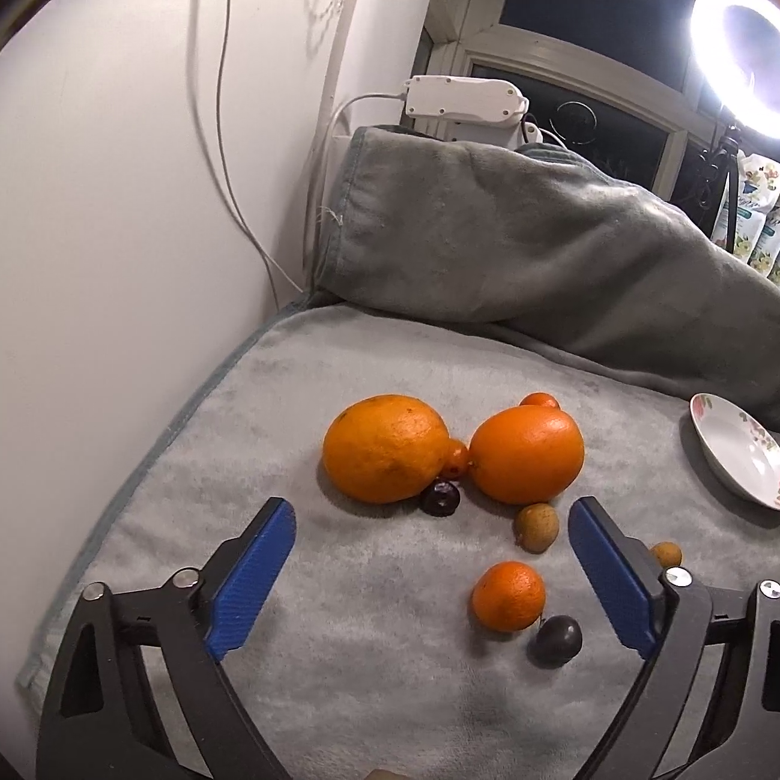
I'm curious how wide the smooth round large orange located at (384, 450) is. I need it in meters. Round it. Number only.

0.07

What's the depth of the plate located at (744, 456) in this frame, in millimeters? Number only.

319

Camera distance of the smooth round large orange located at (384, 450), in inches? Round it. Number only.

7

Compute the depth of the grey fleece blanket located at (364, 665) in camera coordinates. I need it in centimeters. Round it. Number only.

13

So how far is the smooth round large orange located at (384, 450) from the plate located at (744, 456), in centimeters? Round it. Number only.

42

